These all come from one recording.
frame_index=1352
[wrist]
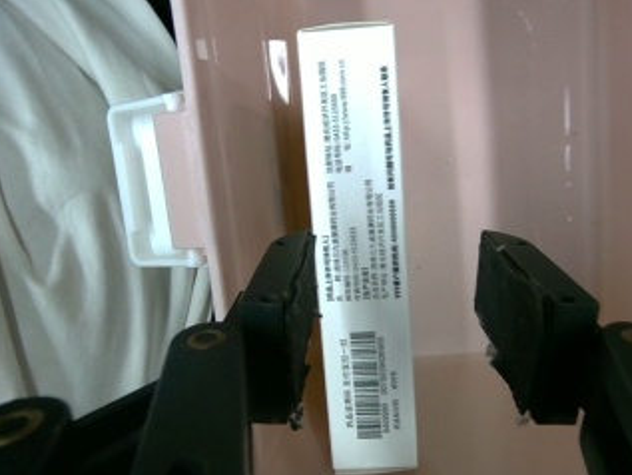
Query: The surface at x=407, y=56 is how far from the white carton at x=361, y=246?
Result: 12.5 cm
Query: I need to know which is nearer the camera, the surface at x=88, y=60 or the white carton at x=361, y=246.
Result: The white carton at x=361, y=246
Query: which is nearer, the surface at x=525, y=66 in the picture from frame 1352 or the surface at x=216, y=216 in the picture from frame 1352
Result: The surface at x=216, y=216 in the picture from frame 1352
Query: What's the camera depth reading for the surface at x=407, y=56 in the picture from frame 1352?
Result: 20.9 cm
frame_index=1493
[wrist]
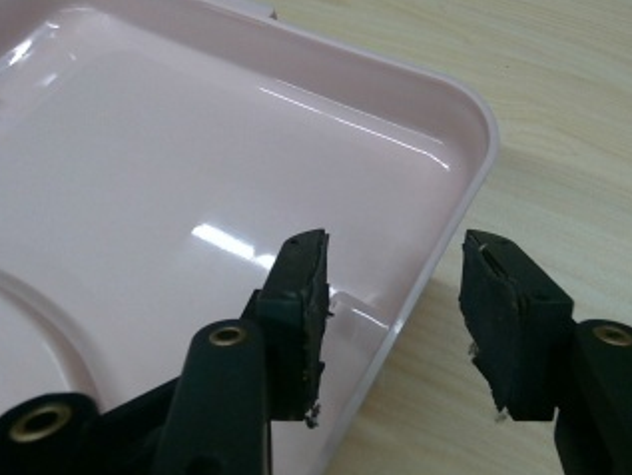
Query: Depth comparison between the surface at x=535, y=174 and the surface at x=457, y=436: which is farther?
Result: The surface at x=535, y=174
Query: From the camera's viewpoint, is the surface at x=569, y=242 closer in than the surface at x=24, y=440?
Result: No
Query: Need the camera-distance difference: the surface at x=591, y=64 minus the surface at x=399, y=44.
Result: -3.5 cm
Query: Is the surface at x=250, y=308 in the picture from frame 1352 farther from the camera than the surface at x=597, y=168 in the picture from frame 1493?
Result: No
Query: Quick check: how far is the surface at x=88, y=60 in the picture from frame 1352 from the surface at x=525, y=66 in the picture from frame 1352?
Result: 23.4 cm
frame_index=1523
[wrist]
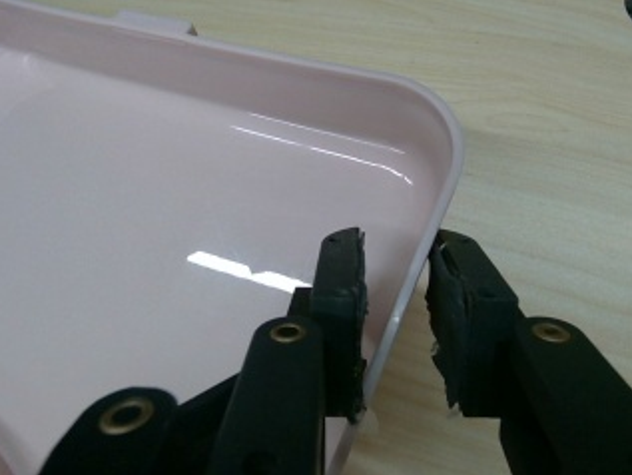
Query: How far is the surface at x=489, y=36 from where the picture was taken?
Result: 22.0 cm
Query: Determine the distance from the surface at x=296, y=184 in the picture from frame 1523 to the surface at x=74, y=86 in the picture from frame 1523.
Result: 11.3 cm
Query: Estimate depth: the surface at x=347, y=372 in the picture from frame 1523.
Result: 7.7 cm
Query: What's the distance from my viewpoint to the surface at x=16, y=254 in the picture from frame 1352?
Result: 22.0 cm
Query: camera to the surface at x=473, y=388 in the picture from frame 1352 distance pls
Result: 19.8 cm
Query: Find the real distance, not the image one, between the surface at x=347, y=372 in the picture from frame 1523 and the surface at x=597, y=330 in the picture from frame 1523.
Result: 13.9 cm
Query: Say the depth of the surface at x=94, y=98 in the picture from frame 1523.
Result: 19.8 cm
